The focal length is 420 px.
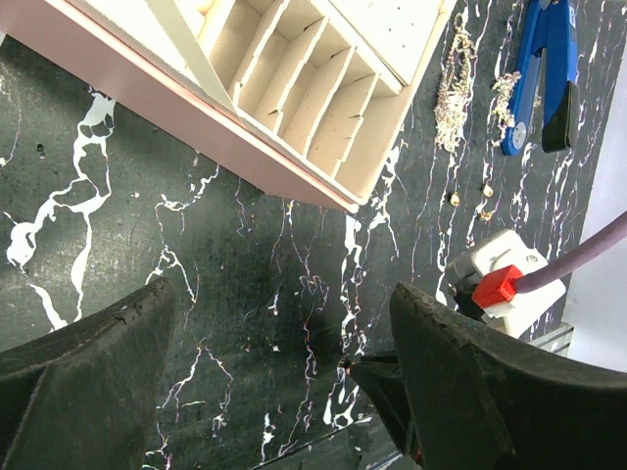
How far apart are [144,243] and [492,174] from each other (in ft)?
1.228

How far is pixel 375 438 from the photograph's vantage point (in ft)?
1.383

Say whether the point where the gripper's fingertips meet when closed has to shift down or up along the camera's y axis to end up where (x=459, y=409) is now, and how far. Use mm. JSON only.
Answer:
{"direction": "down", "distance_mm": 18}

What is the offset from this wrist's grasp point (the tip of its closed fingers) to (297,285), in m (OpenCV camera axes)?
(-0.001, 0.017, 0.159)

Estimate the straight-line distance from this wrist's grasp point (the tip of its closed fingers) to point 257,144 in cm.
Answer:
6.1

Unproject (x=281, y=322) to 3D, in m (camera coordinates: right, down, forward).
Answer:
(-0.023, 0.063, 0.305)

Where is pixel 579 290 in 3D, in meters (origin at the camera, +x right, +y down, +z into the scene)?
(0.444, 0.093, 0.729)

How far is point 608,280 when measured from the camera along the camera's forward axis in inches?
27.44

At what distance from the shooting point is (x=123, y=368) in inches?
3.92

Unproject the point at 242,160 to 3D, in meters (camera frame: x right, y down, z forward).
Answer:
(-0.035, -0.037, 0.208)

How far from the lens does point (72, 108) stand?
0.623ft

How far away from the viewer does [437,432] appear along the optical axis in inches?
4.12

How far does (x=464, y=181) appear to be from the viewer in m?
0.428

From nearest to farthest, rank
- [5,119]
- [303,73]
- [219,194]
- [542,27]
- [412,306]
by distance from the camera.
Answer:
[412,306] → [5,119] → [303,73] → [219,194] → [542,27]

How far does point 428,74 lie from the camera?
35.7 cm

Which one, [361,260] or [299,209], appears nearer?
[299,209]

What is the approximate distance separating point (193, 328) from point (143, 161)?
0.347 feet

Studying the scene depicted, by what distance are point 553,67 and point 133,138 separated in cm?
40.7

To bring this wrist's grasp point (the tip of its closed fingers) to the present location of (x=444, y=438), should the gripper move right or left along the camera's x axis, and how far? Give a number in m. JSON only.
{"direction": "right", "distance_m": 0.042}

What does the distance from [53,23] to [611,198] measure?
2.536 feet

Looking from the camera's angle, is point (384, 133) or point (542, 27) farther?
point (542, 27)

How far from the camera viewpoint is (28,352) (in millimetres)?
78

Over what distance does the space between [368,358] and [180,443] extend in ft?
0.521

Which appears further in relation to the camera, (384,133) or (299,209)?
(299,209)

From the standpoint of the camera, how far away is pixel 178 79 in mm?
142

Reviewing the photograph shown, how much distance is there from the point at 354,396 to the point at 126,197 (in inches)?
10.66

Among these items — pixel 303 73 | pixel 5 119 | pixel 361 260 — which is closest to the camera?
pixel 5 119
